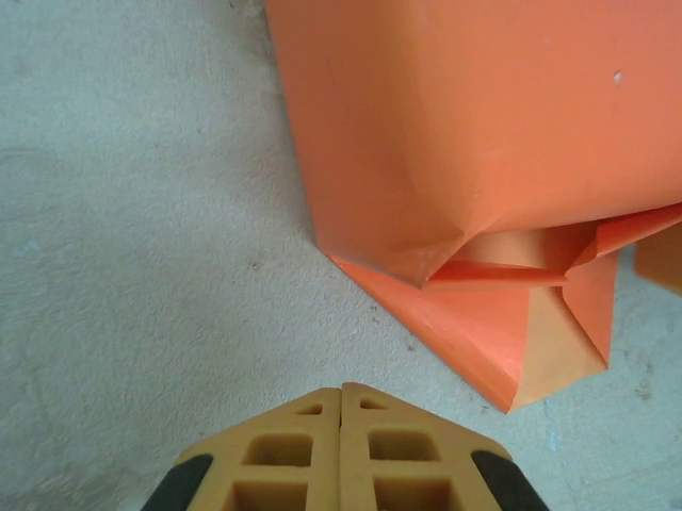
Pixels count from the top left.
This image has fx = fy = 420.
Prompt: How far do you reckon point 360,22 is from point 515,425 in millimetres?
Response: 145 mm.

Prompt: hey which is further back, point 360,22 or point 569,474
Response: Point 569,474.

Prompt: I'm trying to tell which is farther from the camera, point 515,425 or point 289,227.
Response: Point 515,425.

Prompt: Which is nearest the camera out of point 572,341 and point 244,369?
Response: Point 244,369.

